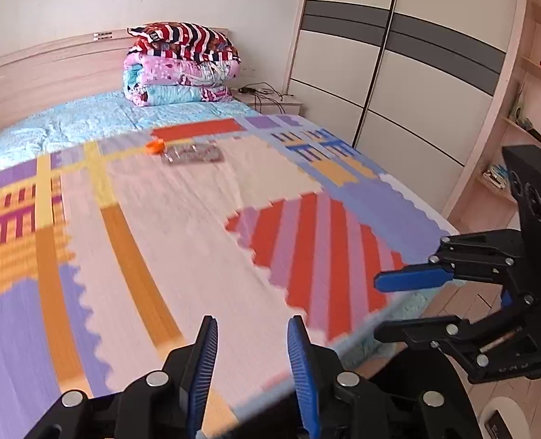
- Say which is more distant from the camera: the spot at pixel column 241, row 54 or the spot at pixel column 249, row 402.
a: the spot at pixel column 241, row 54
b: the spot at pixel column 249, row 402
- a
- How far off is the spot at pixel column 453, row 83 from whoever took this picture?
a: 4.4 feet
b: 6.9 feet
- a
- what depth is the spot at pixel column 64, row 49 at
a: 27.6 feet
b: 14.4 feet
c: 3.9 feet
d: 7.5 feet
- c
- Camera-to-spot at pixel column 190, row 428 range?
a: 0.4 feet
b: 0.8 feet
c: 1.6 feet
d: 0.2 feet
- d
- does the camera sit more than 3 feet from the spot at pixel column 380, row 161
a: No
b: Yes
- b
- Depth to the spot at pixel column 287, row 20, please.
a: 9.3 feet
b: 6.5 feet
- b
